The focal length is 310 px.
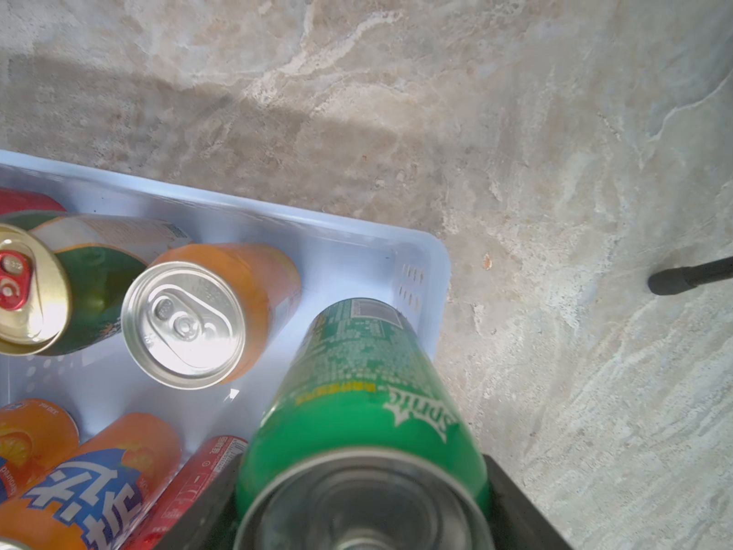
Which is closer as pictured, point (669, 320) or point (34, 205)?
point (34, 205)

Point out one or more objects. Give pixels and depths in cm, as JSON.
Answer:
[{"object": "green can", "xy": [362, 381], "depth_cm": 7.5}]

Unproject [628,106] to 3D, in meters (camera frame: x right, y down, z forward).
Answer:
(0.194, -0.116, 0.240)

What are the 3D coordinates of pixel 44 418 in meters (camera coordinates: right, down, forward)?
(-0.258, 0.106, 0.235)

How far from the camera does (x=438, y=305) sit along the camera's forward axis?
0.168 meters

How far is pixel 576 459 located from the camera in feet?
0.890

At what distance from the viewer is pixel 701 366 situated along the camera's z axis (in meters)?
0.264

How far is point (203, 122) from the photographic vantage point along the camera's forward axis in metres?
0.235

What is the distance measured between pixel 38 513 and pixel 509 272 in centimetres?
33.2

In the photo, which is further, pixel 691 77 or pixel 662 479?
pixel 662 479

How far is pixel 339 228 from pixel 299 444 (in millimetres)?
115

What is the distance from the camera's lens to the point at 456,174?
0.795ft

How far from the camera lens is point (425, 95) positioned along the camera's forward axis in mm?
236

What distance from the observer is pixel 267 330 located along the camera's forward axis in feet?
0.495

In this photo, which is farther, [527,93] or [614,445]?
[614,445]

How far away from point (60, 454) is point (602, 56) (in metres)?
0.499

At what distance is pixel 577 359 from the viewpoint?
26.1 cm
